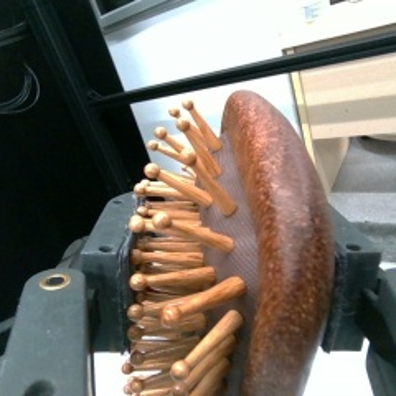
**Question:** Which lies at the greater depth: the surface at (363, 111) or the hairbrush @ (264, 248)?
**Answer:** the surface at (363, 111)

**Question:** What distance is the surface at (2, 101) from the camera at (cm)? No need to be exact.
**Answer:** 126 centimetres

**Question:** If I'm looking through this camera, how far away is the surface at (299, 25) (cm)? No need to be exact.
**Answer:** 115 centimetres

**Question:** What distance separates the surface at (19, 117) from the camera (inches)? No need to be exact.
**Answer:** 51 inches

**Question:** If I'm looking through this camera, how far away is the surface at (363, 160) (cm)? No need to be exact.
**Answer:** 172 centimetres

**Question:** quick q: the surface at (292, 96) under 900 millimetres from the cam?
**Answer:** no

